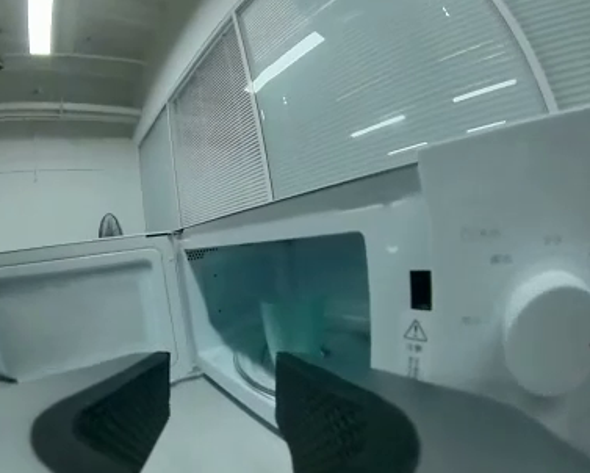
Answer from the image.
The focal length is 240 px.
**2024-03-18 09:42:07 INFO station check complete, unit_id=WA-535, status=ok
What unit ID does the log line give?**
WA-535

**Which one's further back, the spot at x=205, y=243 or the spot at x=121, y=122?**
spot at x=121, y=122

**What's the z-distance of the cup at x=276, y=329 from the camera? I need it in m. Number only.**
0.275

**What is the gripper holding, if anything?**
Nothing; its jaws look empty.

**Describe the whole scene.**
A white microwave stands with its door swung open to the left, and a translucent greenish object sits inside it. The open jaws of a gripper reach in from the bottom of the view. Behind the microwave are glass panels with blinds, a pale wall and a bright ceiling light.

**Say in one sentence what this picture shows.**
A gripper with two dark-padded fingers is in front of an open white microwave that has a greenish, cup-like object inside.

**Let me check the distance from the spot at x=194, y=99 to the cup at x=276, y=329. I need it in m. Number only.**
1.839

